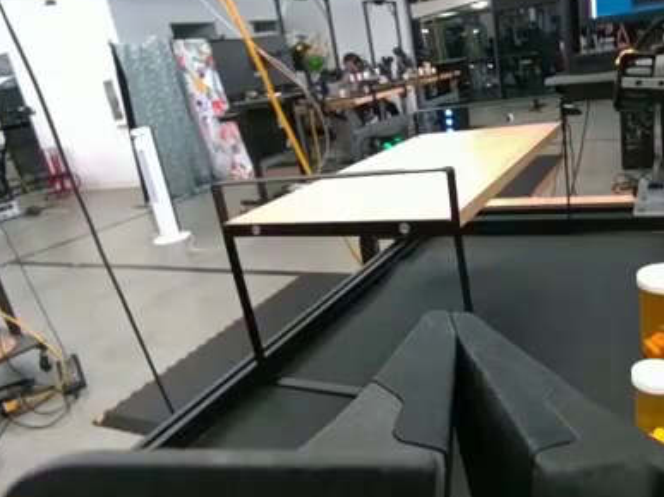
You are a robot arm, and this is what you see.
The lateral offset of the small bottle @ x=656, y=372 from the gripper fingertips is 0.137m to the right.
Compared with the fingertips, the white cap @ x=663, y=278 sits off to the side by 0.189m to the right.
The camera is separated from the white cap @ x=663, y=278 by 0.416m.
Going by the hand-eye camera, the hand must shift toward the small bottle @ x=656, y=372 down.
